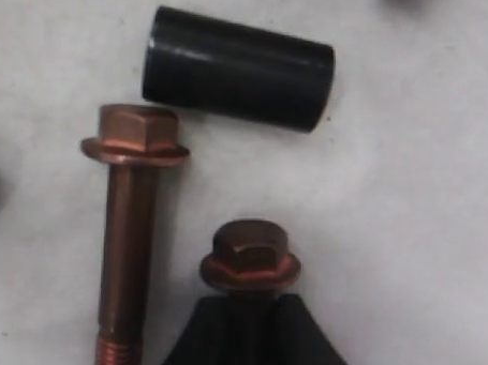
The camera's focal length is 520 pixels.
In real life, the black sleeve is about thirty-three millimetres long.
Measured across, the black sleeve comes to sixteen millimetres.
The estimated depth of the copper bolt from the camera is ninety-eight millimetres.
